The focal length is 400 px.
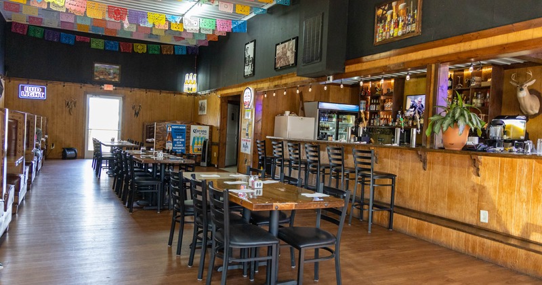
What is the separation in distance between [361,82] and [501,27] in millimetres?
3425

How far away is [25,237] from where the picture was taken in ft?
14.9

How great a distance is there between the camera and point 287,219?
3.92 metres

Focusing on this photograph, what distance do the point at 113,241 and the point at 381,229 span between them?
3.56m

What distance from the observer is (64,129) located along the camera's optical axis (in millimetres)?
14234

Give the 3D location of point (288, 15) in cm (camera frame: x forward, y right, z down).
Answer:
(947, 41, -300)

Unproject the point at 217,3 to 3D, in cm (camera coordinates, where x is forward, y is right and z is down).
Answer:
(984, -130, -340)

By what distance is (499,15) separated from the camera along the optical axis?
4.97 meters

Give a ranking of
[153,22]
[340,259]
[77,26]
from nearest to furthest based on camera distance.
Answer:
[340,259] < [153,22] < [77,26]

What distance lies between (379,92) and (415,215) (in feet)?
15.6

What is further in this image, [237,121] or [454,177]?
[237,121]

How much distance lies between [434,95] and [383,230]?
2061 mm

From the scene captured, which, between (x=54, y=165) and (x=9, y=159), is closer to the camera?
(x=9, y=159)

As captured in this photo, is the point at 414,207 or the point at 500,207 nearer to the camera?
the point at 500,207

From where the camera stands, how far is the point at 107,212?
235 inches

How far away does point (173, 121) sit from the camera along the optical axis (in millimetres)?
14281

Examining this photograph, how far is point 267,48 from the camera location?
10.4 metres

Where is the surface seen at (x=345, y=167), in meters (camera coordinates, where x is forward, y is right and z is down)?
(6.54, 1.22, 0.41)

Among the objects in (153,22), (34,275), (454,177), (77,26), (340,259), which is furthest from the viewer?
(77,26)

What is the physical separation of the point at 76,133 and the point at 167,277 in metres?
12.6

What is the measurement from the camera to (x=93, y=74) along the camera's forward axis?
47.8 feet

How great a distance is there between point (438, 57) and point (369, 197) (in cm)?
230

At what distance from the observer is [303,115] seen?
35.9 ft
